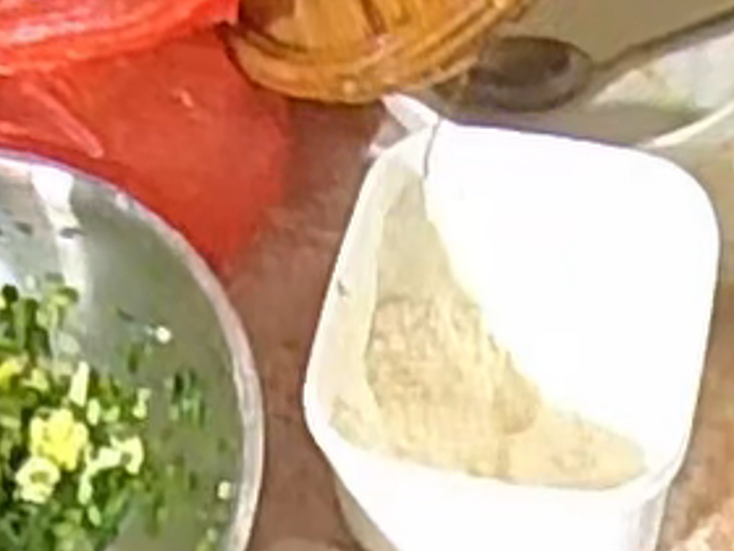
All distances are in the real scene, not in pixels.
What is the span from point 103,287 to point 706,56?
0.244 metres

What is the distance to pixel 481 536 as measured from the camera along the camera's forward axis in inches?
20.02

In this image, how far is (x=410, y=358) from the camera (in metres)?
0.543

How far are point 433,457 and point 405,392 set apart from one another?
31 mm

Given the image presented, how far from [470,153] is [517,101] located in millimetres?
85

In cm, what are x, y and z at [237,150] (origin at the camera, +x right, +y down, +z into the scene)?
(-4.5, -4.3, 57.5)

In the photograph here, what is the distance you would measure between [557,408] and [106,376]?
0.152m

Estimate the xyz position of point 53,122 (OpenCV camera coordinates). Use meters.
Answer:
(-0.101, -0.049, 0.543)

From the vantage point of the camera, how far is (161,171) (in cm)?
55.4

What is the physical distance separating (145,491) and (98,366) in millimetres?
46

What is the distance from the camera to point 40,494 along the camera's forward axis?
0.550 metres

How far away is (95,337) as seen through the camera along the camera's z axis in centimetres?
55.2

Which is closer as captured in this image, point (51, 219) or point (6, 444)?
point (51, 219)

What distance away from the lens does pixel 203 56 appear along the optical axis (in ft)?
1.838

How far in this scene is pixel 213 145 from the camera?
0.568 m

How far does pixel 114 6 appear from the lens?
1.697ft

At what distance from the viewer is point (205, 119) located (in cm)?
56.4

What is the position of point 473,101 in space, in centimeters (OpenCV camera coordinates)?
(4.0, -6.6, 61.5)

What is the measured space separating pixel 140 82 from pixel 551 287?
150 millimetres
